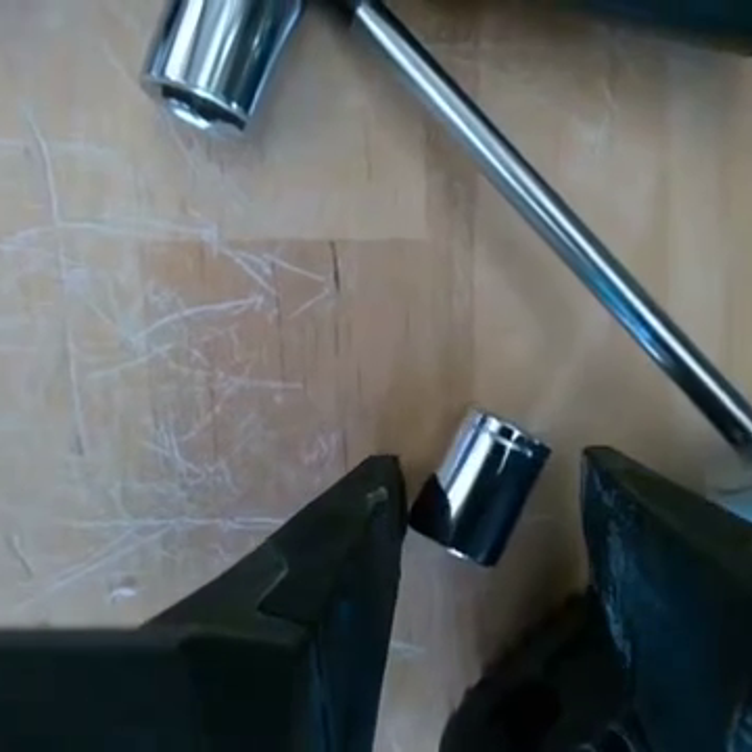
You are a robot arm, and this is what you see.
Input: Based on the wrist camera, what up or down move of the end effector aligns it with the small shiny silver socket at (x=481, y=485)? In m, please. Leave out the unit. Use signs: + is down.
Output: -0.003
